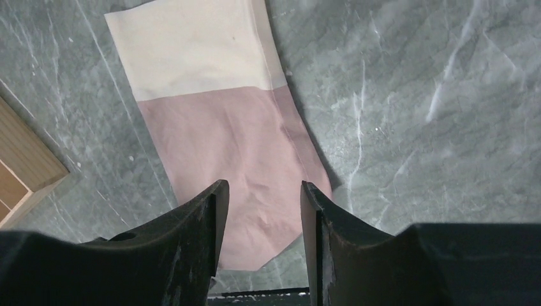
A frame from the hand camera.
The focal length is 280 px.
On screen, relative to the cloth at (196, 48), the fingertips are lower.
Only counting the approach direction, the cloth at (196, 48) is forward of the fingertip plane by 0.120 metres.
